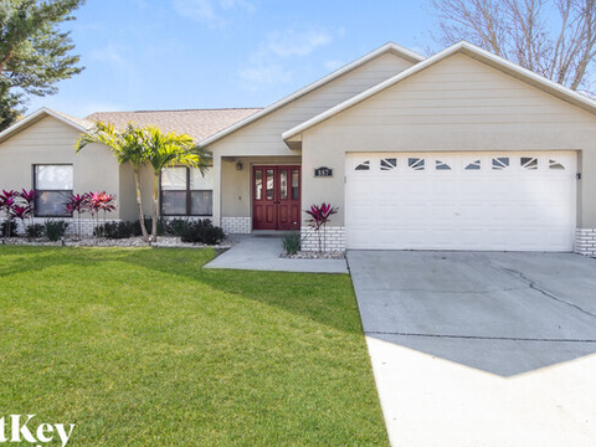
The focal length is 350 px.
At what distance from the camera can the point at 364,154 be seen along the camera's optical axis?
8.61 metres

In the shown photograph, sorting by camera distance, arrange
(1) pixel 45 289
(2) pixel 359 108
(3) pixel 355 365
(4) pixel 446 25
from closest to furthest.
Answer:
(3) pixel 355 365 < (1) pixel 45 289 < (2) pixel 359 108 < (4) pixel 446 25

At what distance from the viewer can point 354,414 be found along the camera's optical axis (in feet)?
8.30

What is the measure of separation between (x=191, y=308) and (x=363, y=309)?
2.25 metres

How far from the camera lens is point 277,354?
341 cm

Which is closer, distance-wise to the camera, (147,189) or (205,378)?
(205,378)

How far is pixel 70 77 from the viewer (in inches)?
519

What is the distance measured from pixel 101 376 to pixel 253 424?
1.45 m

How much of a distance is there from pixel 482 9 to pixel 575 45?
435cm

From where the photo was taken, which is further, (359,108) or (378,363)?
(359,108)

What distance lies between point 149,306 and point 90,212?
854 centimetres

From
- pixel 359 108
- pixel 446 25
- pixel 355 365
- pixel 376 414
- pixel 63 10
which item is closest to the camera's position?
pixel 376 414

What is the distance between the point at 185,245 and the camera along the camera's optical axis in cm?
976

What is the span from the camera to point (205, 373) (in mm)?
3033

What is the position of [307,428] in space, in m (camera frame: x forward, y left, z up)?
(2.36, -0.06, -1.34)

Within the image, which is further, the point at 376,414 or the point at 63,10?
the point at 63,10

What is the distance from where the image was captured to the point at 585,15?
15.6 m

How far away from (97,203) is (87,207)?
3.06ft

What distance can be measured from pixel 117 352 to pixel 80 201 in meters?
8.76

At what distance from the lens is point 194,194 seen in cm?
1266

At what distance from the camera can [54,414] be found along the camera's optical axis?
246 centimetres

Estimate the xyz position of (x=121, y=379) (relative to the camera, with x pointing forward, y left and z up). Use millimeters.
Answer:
(2903, 1452, -1271)

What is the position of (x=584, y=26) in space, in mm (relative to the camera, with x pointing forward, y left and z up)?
(15752, -12660, 8744)
